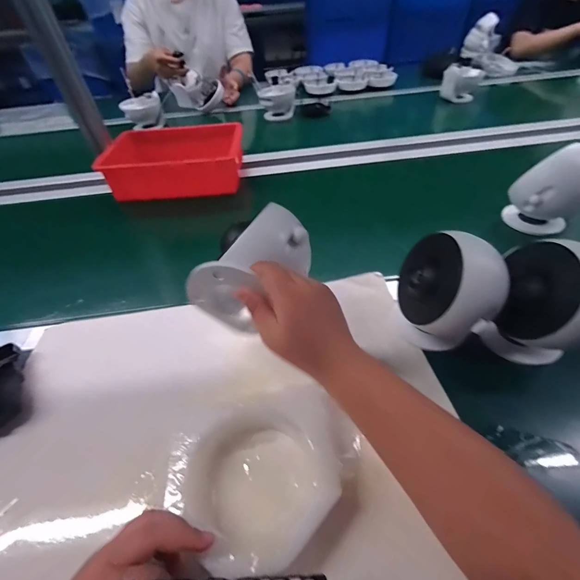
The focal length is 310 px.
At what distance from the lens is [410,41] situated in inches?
79.76

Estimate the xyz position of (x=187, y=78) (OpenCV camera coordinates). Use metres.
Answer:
(-0.335, -0.689, 1.004)

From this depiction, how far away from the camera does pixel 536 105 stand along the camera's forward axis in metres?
1.85

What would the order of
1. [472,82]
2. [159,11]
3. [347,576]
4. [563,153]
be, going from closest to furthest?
[347,576] < [563,153] < [472,82] < [159,11]

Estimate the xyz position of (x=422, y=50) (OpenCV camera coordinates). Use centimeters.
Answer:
(88.6, -160.1, 206.3)

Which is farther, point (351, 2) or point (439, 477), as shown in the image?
point (351, 2)

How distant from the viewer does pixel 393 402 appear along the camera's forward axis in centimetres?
26.8

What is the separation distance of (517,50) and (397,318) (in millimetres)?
1528

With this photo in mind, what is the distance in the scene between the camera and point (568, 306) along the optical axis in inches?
11.39

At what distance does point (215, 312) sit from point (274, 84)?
90.0 cm

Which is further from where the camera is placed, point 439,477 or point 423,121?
point 423,121

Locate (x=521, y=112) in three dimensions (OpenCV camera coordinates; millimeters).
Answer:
(1411, -1084, 1880)

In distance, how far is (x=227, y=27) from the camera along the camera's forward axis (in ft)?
4.02

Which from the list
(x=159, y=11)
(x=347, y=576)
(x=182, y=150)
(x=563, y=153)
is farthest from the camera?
(x=159, y=11)

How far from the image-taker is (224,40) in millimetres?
1247

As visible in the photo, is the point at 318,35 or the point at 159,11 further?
the point at 318,35

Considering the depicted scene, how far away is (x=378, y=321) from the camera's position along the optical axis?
42.8 centimetres

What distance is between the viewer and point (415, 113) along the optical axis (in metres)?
1.16

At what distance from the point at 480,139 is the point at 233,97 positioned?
0.80 meters

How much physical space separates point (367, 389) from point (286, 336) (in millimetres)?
88

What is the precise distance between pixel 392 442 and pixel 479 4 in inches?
103.83

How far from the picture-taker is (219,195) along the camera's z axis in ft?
2.36

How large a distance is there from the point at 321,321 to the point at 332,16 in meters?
2.48
